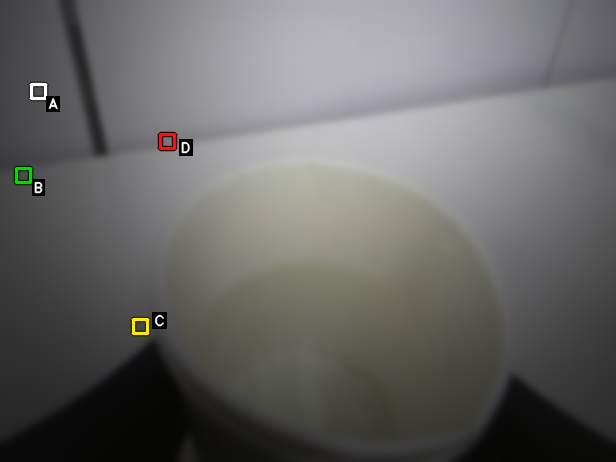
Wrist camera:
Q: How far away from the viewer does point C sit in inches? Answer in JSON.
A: {"value_in": 7.3}
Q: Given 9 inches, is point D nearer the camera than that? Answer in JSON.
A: {"value": false}
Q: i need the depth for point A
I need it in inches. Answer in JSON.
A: {"value_in": 10.6}
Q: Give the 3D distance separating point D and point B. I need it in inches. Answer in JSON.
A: {"value_in": 3.4}
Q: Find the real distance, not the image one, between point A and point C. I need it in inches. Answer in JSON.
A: {"value_in": 6.5}
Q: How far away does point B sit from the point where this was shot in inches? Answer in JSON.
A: {"value_in": 10.7}
